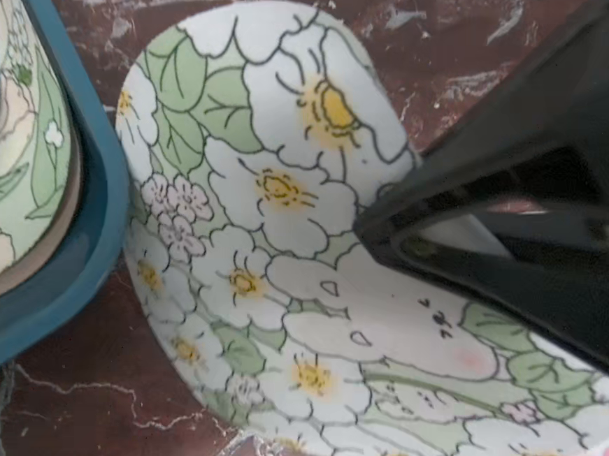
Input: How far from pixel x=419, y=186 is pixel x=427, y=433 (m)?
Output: 0.115 m
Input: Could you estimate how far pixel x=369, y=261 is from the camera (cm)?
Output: 14.7 cm
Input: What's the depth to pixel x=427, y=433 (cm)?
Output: 19.0 cm
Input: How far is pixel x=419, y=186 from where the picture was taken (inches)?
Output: 4.2 in
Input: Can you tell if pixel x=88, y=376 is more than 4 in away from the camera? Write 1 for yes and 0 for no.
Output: 1
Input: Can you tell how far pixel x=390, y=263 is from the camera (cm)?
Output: 13.9 cm
